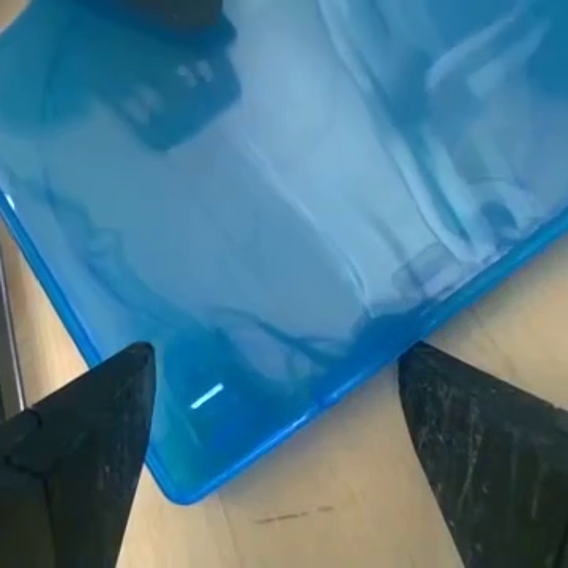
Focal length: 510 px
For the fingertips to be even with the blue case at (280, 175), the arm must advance 3.7 centimetres.
